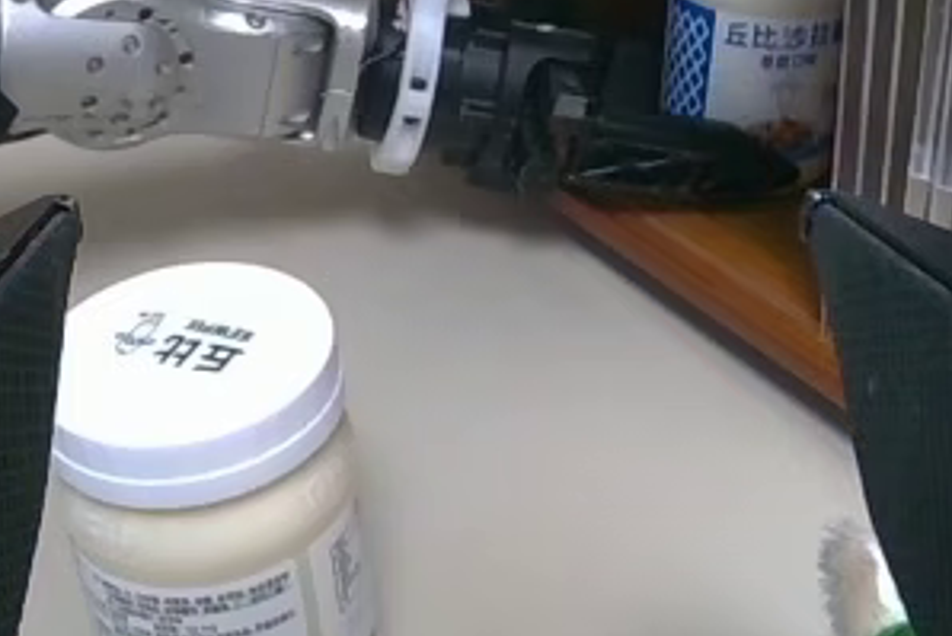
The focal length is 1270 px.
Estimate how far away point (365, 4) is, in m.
0.362
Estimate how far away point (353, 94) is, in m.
0.365
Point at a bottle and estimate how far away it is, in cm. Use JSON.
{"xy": [206, 455], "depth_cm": 20.4}
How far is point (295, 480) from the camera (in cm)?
21.5
